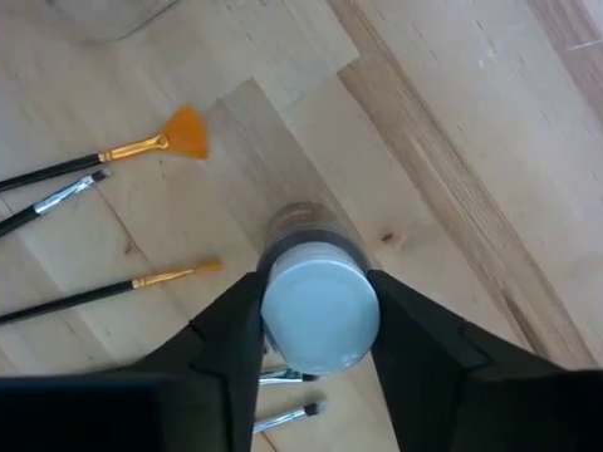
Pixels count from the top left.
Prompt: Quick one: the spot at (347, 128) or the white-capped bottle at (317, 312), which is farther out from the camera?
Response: The spot at (347, 128)

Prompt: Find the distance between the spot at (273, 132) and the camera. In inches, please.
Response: 7.1 inches

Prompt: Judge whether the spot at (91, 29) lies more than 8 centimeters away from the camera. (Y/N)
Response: Y

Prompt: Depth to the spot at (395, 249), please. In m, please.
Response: 0.189 meters

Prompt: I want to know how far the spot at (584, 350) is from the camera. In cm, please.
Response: 19.7 centimeters

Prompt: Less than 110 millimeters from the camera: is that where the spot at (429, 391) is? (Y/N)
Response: Y

